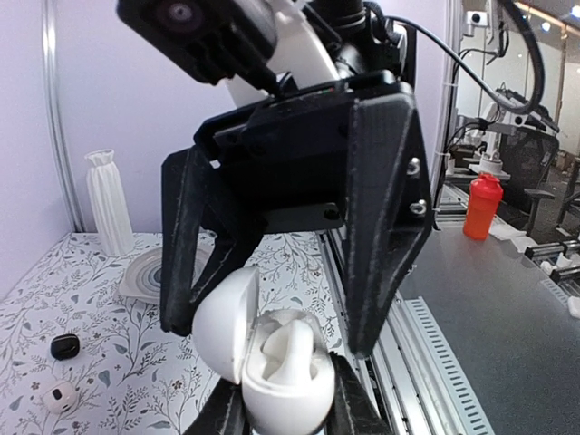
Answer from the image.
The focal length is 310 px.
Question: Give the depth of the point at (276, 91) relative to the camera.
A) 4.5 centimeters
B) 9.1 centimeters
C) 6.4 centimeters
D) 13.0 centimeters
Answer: D) 13.0 centimeters

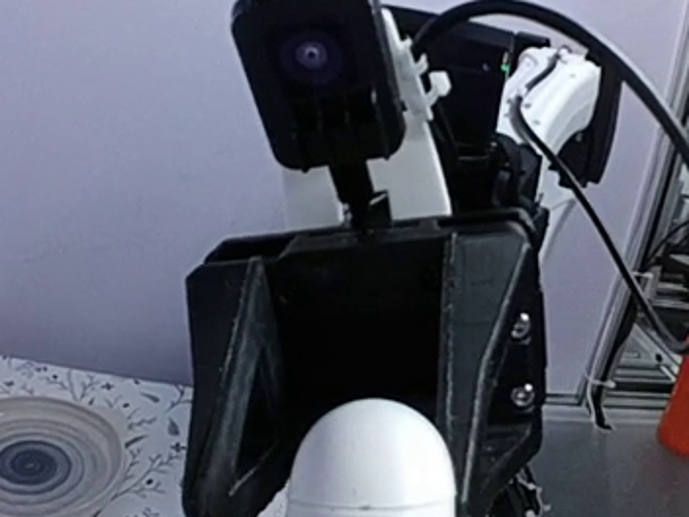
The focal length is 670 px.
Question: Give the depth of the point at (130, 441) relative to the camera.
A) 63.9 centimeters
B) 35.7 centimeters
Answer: A) 63.9 centimeters

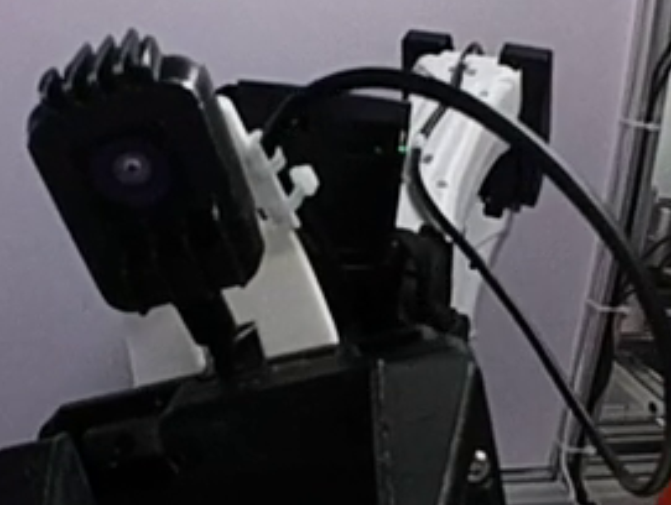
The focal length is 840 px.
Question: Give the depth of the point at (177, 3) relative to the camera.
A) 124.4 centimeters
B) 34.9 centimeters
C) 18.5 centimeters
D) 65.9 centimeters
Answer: D) 65.9 centimeters

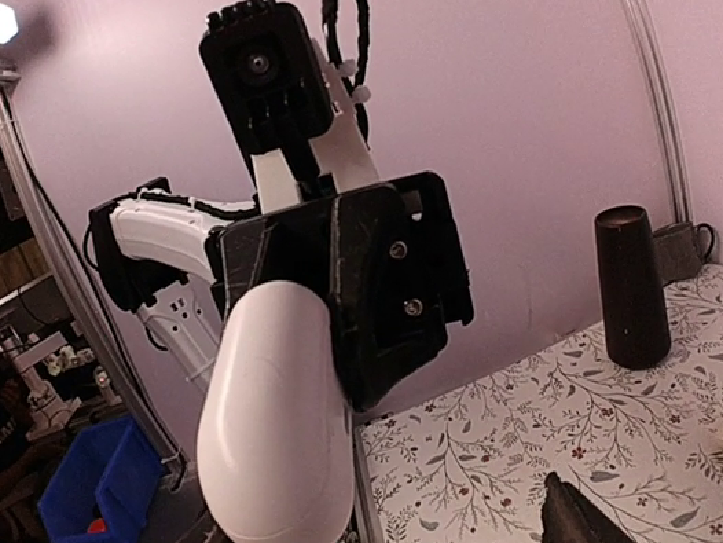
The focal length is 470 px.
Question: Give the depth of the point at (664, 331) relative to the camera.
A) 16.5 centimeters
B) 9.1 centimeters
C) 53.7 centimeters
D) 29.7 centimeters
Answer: C) 53.7 centimeters

